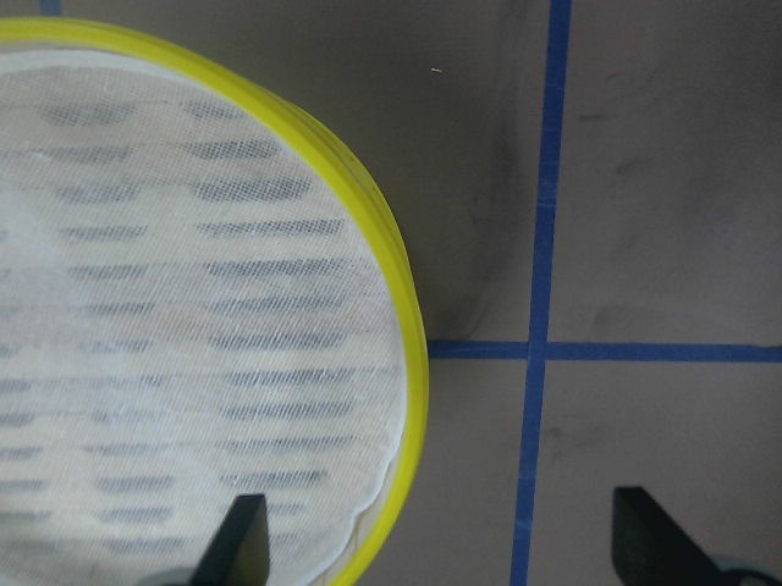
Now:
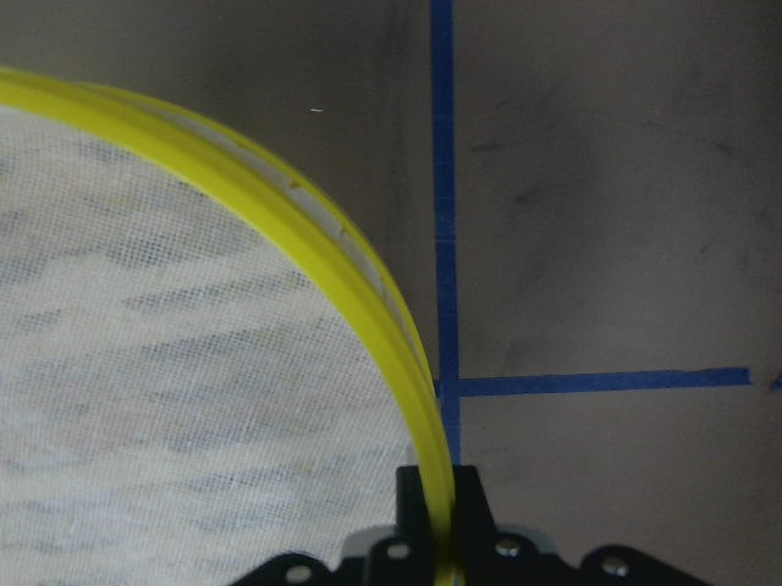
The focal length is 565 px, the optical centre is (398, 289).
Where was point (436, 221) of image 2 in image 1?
[540, 185]
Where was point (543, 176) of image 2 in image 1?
[644, 148]
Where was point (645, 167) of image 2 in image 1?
[739, 147]
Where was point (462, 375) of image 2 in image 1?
[550, 338]
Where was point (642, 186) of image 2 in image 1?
[734, 164]
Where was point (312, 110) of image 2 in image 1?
[432, 70]
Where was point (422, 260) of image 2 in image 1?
[522, 223]
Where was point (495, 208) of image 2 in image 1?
[596, 176]
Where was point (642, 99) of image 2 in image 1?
[741, 82]
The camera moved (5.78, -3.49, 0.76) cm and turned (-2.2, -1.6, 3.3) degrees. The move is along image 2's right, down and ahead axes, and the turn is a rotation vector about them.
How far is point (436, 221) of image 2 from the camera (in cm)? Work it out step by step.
Same point in image 1: (540, 185)
Lens distortion: small
With the camera's turn undone = (540, 185) rotated by (2.2, 1.6, -3.3) degrees = (551, 153)
Parallax in x = 551 - 436 = 115 px
Pixels from centre = 551 - 398 = 153 px
Depth = (focal length · move right - pixels from centre · move ahead) / parallax = (565 · 5.78 - 153 · 0.76) / 115 = (3265.7 - 116.28) / 115 = 3149.42 / 115 = 27.4 cm
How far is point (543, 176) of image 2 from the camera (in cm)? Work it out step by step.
Same point in image 1: (644, 148)
Lens distortion: small
With the camera's turn undone = (644, 148) rotated by (2.2, 1.6, -3.3) degrees = (656, 108)
Parallax in x = 656 - 543 = 113 px
Pixels from centre = 656 - 398 = 258 px
Depth = (focal length · move right - pixels from centre · move ahead) / parallax = (565 · 5.78 - 258 · 0.76) / 113 = (3265.7 - 196.08) / 113 = 3069.62 / 113 = 27.2 cm
